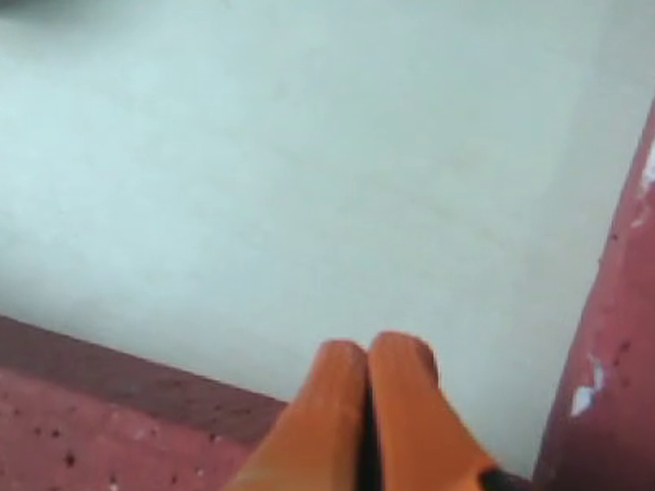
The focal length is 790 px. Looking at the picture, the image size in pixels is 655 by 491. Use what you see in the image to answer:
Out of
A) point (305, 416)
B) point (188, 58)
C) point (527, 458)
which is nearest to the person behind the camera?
point (305, 416)

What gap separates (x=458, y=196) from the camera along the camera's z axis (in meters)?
0.173

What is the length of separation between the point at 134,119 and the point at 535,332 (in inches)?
4.15

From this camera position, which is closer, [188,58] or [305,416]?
[305,416]

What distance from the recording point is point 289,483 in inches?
3.15

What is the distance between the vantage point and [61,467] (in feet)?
0.445

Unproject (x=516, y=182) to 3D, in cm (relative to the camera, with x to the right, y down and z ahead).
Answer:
(4.1, -1.4, 17.1)

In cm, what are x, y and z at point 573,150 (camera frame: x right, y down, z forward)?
(5.4, -2.1, 16.8)

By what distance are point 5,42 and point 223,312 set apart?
0.289 feet

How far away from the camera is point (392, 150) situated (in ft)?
0.581

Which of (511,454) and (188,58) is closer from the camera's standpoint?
(511,454)

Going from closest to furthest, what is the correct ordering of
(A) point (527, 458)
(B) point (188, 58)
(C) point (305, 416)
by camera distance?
(C) point (305, 416) → (A) point (527, 458) → (B) point (188, 58)

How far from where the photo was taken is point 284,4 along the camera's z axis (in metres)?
0.185

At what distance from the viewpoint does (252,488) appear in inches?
3.12

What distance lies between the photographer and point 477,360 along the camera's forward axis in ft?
0.558

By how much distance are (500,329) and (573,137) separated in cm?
4.5

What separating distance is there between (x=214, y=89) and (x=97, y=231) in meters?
0.044

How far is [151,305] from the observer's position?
0.187 meters

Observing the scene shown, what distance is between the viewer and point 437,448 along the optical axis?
8.7 centimetres

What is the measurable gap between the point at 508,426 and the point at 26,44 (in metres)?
0.146

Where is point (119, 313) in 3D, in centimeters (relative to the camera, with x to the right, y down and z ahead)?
(-4.8, 1.6, 18.8)

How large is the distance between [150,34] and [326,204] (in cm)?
6.1
